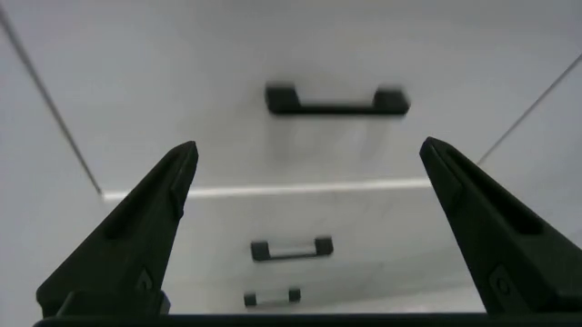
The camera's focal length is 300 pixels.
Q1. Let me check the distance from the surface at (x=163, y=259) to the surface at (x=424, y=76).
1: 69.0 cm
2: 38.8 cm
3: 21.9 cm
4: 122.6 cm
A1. 3

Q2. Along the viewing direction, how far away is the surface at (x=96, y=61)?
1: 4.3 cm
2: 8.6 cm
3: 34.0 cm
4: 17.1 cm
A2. 4

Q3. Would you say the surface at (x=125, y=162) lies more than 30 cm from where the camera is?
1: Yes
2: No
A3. 2

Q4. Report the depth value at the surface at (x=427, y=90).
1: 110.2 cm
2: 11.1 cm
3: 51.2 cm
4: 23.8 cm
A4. 4

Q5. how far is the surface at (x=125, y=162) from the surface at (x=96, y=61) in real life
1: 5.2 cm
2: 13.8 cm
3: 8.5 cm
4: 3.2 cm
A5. 3

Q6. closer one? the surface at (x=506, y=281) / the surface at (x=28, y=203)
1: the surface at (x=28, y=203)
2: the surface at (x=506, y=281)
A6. 2

